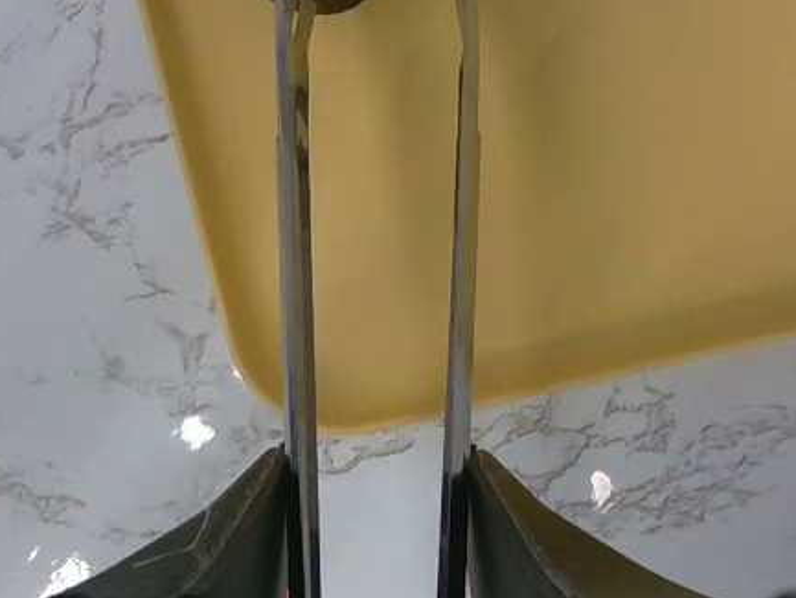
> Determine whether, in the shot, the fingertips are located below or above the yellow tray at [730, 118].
The fingertips appear below the yellow tray at [730, 118] in the shot.
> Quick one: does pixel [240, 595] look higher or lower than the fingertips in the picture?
Pixel [240, 595] is lower in the picture.
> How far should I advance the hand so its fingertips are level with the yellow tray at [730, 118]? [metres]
Around 0.086 m to go.
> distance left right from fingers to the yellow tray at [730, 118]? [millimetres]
It comes to 91 mm right.
